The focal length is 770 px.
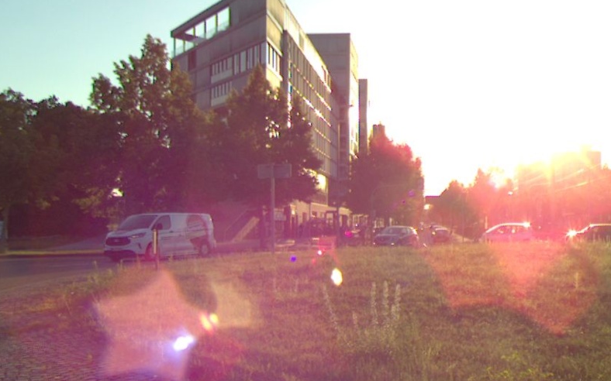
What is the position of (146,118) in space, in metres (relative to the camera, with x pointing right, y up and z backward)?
(-10.22, 4.60, -51.68)

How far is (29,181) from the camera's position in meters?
43.3

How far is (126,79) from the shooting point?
5062cm

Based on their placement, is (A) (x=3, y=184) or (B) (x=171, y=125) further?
(B) (x=171, y=125)

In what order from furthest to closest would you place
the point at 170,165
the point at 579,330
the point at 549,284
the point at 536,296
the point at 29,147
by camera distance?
the point at 170,165 > the point at 29,147 > the point at 549,284 > the point at 536,296 > the point at 579,330

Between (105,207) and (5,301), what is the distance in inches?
1330

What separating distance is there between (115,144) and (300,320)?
40.6m

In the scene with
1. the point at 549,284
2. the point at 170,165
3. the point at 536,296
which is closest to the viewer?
the point at 536,296

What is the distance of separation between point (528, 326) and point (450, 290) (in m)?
3.56

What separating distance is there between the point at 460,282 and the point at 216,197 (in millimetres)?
37966

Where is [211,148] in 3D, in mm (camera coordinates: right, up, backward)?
(-5909, 2602, -50340)

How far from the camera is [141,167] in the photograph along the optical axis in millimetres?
47007

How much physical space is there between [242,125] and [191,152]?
24.4ft

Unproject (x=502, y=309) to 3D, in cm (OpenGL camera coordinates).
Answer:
(252, -148, -971)

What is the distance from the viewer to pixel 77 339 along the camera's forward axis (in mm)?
9370

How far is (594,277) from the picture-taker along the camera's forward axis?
44.8 feet

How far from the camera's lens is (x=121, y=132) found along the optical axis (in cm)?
4761

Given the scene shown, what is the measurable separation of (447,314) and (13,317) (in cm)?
636

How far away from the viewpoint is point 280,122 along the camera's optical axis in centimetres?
5429

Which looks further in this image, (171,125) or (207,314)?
(171,125)

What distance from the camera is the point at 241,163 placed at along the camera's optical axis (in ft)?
172

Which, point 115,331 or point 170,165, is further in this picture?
point 170,165

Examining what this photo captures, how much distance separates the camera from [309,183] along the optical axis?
56.4 m
